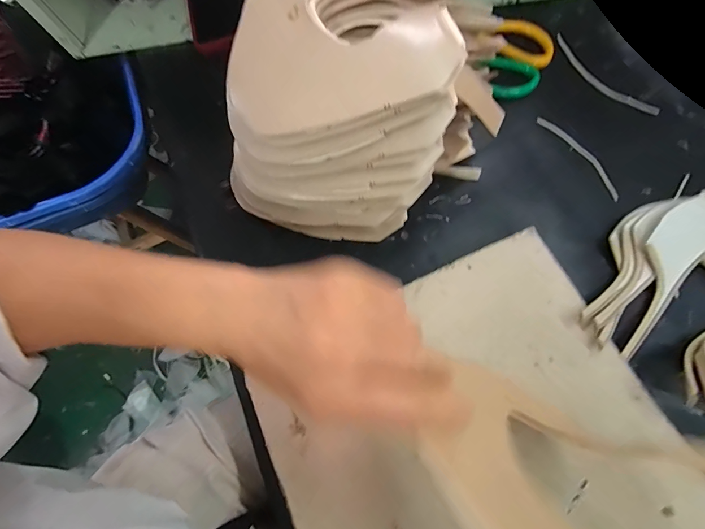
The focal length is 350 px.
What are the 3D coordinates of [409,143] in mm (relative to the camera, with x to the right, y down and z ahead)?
(44, -93, 271)

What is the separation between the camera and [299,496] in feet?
0.920

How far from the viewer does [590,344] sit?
29.7 cm

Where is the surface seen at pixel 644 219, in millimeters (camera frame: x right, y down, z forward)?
(272, -42, 331)

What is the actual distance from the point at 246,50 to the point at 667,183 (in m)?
0.418

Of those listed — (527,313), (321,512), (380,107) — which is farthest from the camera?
(527,313)

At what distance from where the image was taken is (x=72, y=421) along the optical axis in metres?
1.083

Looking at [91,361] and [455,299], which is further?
[91,361]

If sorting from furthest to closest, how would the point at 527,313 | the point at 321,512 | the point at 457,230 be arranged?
the point at 457,230 → the point at 527,313 → the point at 321,512

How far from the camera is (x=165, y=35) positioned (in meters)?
0.479

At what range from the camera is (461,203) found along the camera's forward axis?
37.3 cm

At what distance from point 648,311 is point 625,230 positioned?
76 millimetres

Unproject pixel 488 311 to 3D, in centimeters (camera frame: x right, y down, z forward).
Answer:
(12.1, 4.1, 31.6)

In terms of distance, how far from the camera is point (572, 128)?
390mm

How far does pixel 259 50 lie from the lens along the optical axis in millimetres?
273

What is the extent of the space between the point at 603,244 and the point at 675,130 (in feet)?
0.523

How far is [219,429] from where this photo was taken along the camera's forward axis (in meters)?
0.412

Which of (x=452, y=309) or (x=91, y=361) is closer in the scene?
(x=452, y=309)

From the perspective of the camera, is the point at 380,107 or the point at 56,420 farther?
the point at 56,420

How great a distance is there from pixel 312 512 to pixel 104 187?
0.486 meters

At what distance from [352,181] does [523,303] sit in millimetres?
185

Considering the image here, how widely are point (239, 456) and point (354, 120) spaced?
1.202 ft

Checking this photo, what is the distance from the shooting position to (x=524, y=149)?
0.389m
